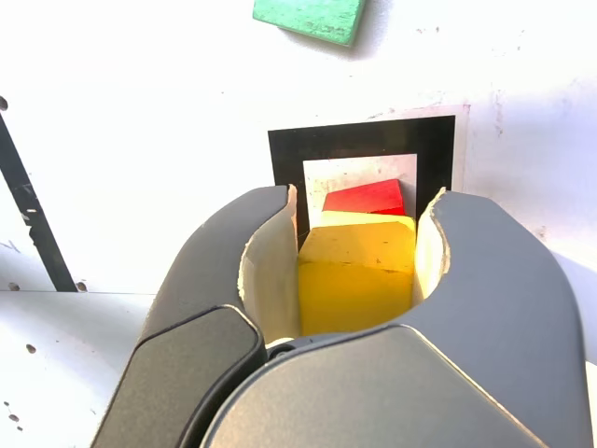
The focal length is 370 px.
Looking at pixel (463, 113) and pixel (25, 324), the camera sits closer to pixel (463, 113).
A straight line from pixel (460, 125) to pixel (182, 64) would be fifteen centimetres long.
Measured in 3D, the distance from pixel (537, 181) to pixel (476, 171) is three centimetres.
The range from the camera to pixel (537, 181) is nineteen centimetres.
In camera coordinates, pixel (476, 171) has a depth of nineteen centimetres.
